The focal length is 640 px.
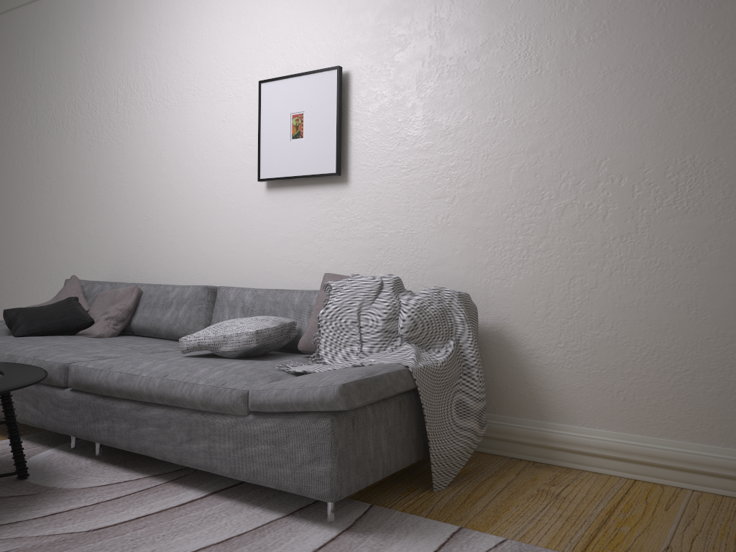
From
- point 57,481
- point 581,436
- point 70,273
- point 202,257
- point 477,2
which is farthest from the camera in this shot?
point 70,273

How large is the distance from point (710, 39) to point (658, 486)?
177 cm

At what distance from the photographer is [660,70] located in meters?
2.57

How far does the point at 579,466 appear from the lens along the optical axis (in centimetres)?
274

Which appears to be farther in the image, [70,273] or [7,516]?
[70,273]

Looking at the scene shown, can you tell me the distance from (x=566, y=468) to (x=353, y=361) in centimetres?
105

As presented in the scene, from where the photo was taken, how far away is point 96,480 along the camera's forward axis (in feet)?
8.22

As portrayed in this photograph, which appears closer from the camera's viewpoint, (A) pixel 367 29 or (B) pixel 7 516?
(B) pixel 7 516

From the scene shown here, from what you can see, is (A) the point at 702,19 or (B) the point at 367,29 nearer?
(A) the point at 702,19

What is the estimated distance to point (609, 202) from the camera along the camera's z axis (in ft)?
8.81

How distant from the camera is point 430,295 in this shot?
108 inches

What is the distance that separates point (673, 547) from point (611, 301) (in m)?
1.02

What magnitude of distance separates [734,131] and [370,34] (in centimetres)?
182

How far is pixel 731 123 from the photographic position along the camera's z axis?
8.01 ft

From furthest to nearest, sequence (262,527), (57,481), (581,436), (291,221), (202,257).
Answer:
(202,257) → (291,221) → (581,436) → (57,481) → (262,527)

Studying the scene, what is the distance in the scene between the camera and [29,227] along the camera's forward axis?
5.06m

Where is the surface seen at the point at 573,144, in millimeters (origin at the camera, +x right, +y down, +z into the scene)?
(780, -575, 2763)

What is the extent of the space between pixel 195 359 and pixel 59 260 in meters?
2.73

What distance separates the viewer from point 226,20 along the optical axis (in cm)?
387

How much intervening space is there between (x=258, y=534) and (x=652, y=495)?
148 centimetres

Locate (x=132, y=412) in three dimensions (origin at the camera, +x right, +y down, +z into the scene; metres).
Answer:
(-1.05, 0.54, 2.55)

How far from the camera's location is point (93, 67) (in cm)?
459

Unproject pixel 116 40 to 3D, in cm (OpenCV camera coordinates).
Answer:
(-193, -165, 445)
